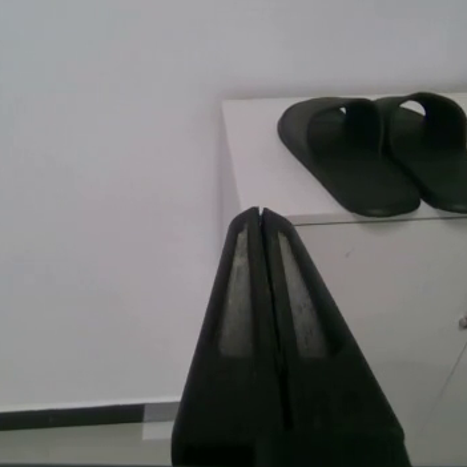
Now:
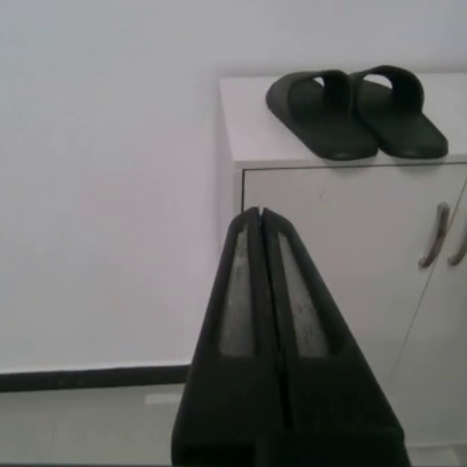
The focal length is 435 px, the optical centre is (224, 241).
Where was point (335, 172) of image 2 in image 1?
[367, 227]
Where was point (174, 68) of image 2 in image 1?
[170, 88]
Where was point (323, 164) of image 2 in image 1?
[353, 219]
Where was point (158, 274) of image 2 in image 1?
[155, 311]
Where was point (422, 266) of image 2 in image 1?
[464, 327]
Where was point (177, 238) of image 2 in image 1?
[175, 273]
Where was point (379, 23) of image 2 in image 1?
[406, 34]
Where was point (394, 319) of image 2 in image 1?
[426, 381]
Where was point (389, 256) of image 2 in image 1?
[425, 317]
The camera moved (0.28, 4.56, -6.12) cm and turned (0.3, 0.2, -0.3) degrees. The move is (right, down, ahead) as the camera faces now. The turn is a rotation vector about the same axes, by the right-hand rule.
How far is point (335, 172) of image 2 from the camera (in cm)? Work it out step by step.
In image 1: (367, 227)
Lens distortion: small
Without the rotation = (367, 227) rotated by (-0.3, -0.2, 0.3) degrees = (365, 230)
Disparity in y = 230 - 172 = 58 px
Pixels from centre = 230 - 241 = -11 px
Depth = (focal length × move down - pixels from centre × move ahead) / disparity = (435 × 4.56 - (-11) × (-6.12)) / 58 = (1983.6 - 67.32) / 58 = 1916.28 / 58 = 33.0 cm
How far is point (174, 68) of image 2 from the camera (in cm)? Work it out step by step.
In image 1: (170, 88)
Lens distortion: small
Without the rotation = (170, 88) rotated by (-0.3, -0.2, 0.3) degrees = (169, 90)
Disparity in y = 90 - 68 = 22 px
Pixels from centre = 90 - 241 = -151 px
Depth = (focal length × move down - pixels from centre × move ahead) / disparity = (435 × 4.56 - (-151) × (-6.12)) / 22 = (1983.6 - 924.12) / 22 = 1059.48 / 22 = 48.2 cm
